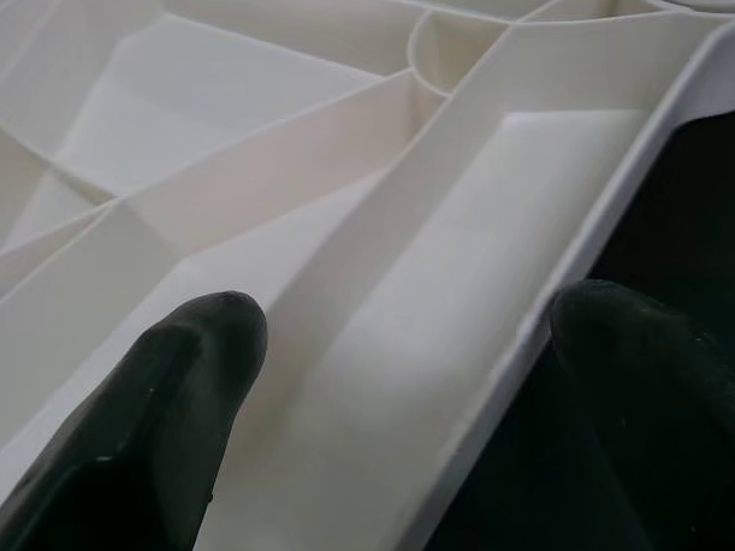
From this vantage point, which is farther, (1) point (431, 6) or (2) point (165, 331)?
(1) point (431, 6)

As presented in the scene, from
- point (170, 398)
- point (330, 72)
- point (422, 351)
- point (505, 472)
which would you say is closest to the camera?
point (170, 398)

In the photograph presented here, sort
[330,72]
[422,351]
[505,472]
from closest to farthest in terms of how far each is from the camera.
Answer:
[505,472] < [422,351] < [330,72]

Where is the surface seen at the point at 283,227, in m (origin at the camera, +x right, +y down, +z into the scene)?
(-0.029, -0.016, 0.167)

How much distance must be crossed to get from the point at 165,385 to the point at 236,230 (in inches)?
4.60

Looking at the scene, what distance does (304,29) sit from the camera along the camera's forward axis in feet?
0.658

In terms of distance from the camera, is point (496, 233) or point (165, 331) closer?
point (165, 331)

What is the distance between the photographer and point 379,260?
144 mm

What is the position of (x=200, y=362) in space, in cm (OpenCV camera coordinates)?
(-2.5, 1.3, 7.0)

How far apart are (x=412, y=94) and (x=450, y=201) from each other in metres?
0.046

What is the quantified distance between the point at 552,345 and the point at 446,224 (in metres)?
0.062

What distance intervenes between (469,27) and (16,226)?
172mm

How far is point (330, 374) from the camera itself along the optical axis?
134 mm

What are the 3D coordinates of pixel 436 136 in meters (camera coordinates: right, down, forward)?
(0.022, -0.044, 0.152)

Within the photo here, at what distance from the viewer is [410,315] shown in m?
0.138

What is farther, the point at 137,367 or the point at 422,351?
the point at 422,351

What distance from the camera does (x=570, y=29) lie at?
0.481 feet

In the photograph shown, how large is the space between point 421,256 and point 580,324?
0.069m

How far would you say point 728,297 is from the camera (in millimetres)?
108

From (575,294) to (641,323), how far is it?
13mm

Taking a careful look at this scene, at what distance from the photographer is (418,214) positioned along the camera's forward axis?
15.3cm

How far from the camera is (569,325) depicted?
0.290 ft

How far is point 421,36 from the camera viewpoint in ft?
0.511
